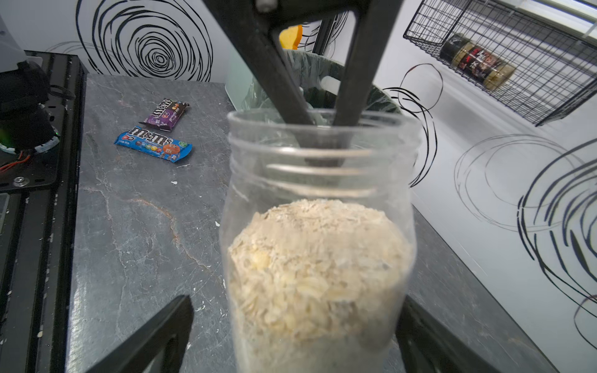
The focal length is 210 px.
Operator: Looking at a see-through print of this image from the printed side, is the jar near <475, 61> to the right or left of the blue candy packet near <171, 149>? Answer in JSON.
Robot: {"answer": "right"}
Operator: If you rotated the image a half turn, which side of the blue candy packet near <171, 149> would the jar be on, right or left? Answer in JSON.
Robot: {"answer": "left"}
